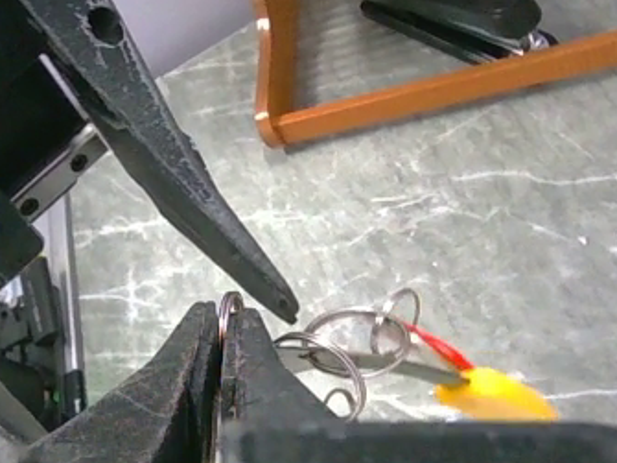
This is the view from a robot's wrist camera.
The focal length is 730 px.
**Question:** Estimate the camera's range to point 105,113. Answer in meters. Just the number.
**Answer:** 0.169

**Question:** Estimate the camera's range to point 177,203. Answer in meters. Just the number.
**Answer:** 0.179

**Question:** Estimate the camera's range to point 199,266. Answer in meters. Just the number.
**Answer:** 0.534

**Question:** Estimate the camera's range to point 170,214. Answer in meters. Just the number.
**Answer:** 0.195

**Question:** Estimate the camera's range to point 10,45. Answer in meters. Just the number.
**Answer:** 0.177

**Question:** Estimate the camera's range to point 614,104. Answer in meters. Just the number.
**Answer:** 0.445

